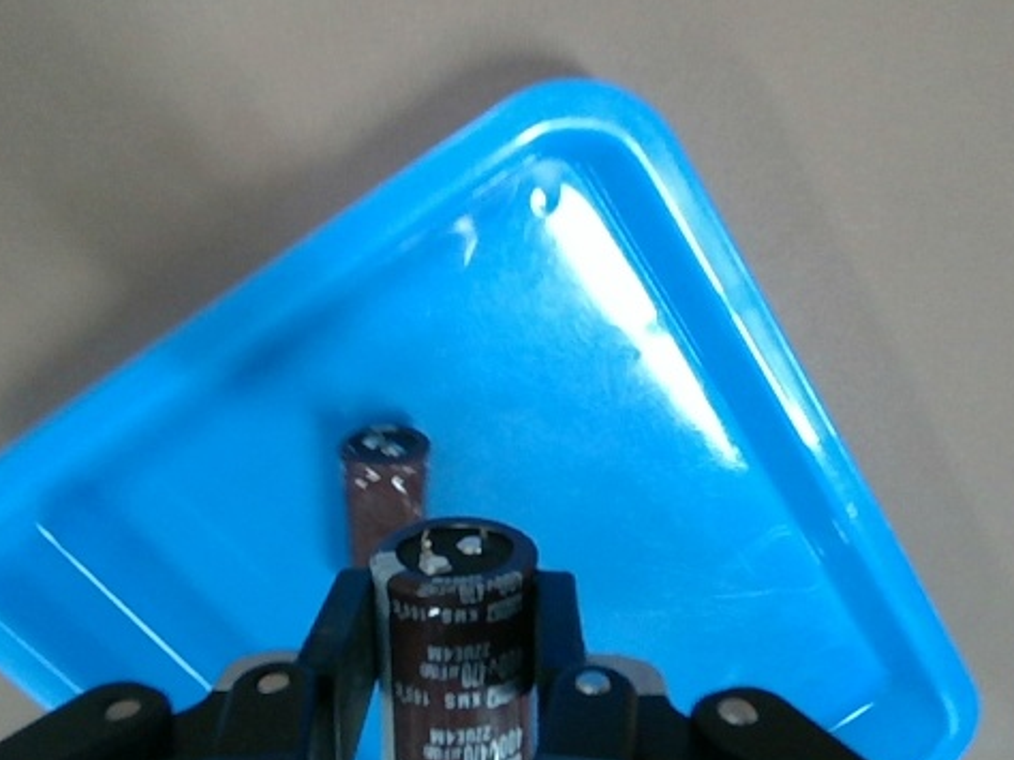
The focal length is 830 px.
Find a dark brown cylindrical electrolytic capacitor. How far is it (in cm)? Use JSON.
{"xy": [381, 454], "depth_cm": 25.9}
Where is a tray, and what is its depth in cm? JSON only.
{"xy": [538, 298], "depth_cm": 27.5}
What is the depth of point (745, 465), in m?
0.310
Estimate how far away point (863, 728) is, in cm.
35.6
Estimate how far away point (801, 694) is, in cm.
35.2
